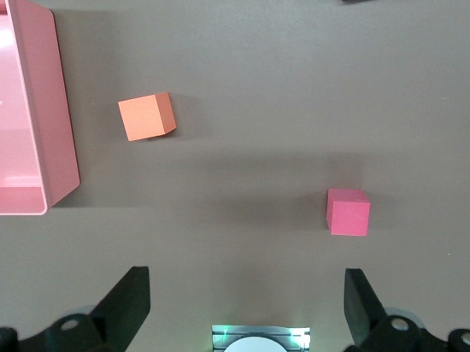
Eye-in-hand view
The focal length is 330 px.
the orange block at (148, 114) - width (centimeters): 8
the red block at (349, 206) width across (centimeters): 6
distance between the red block at (349, 206) and the orange block at (148, 114) (centimeters): 34
